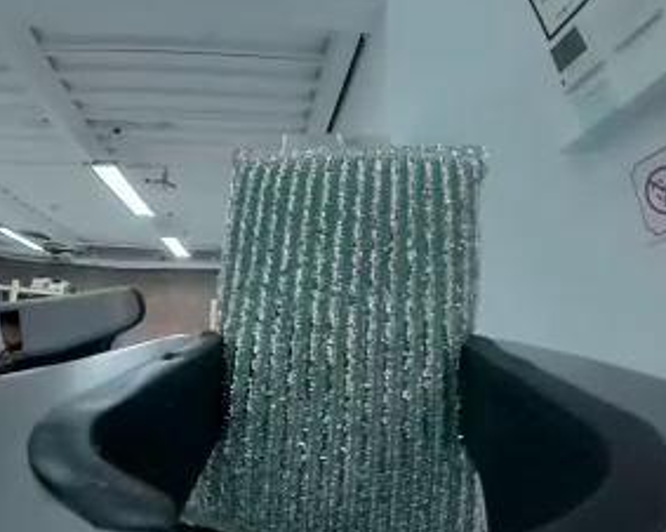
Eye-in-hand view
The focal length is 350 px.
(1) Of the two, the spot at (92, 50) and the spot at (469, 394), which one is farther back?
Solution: spot at (92, 50)
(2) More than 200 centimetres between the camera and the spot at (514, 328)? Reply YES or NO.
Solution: NO.
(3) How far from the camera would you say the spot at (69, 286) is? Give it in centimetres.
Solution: 519.4
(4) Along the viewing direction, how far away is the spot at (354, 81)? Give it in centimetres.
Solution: 175.7
